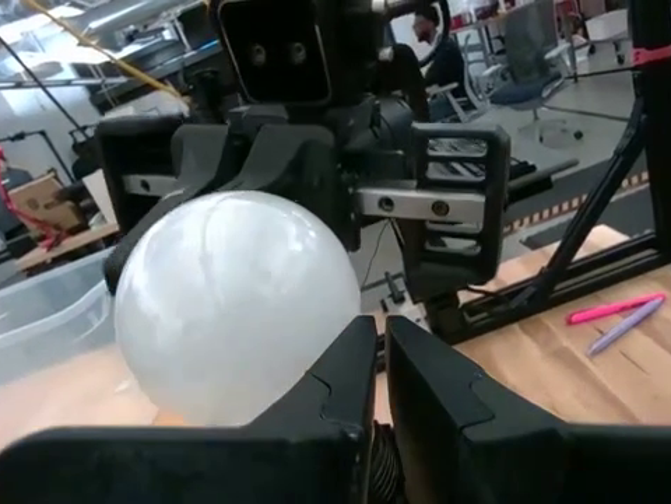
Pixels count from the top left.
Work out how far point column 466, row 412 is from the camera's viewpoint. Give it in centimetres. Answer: Approx. 6.1 cm
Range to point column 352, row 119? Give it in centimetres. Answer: Approx. 20.2 cm
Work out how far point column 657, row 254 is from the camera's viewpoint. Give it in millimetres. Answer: Approx. 703 mm
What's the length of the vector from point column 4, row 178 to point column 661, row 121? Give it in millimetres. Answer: Approx. 2926 mm
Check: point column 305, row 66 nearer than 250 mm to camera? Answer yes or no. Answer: Yes
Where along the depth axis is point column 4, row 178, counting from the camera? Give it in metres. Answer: Approx. 2.473 m
